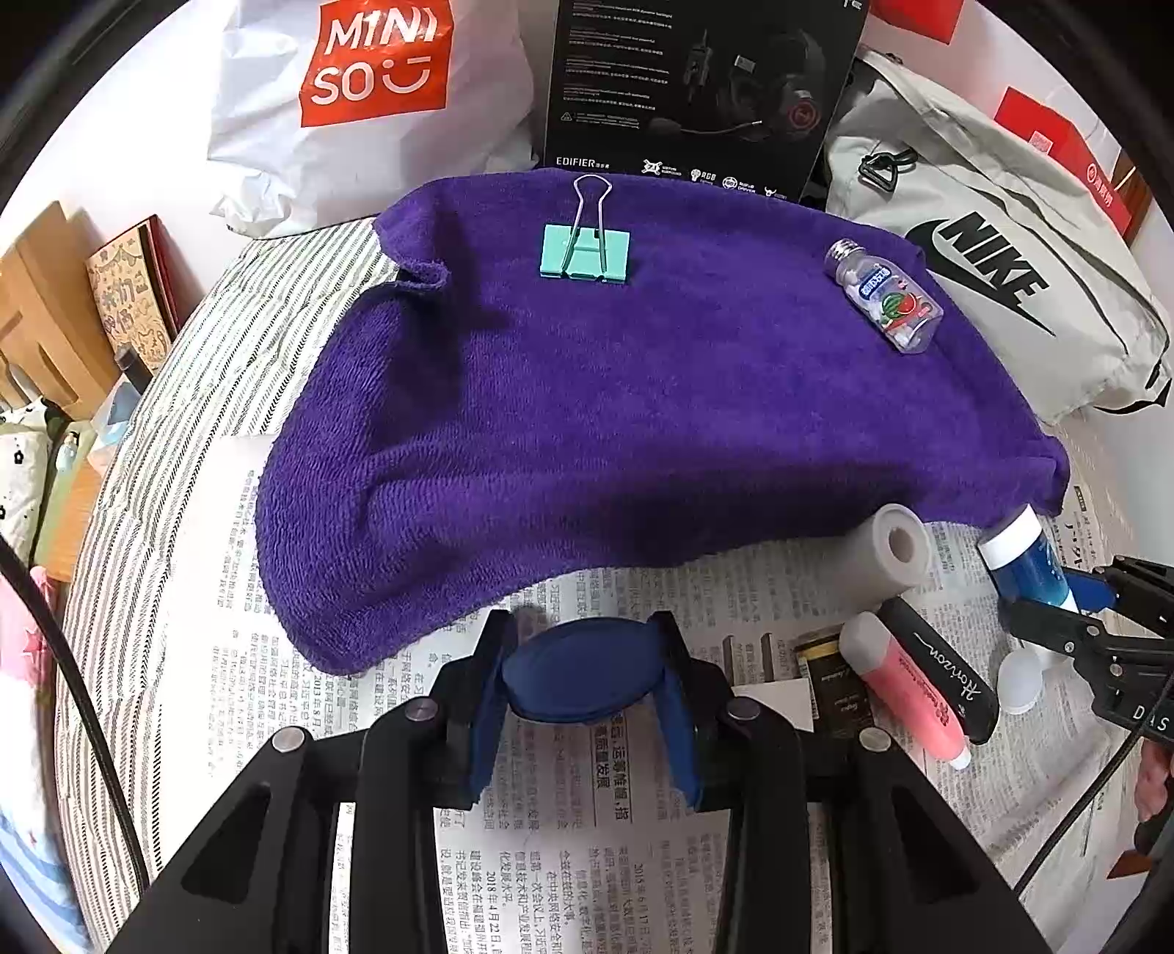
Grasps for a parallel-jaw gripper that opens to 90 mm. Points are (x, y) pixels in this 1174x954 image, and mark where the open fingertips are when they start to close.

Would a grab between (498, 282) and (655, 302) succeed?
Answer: No

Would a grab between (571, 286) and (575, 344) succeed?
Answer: No

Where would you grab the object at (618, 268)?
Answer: [[509, 249], [660, 264]]

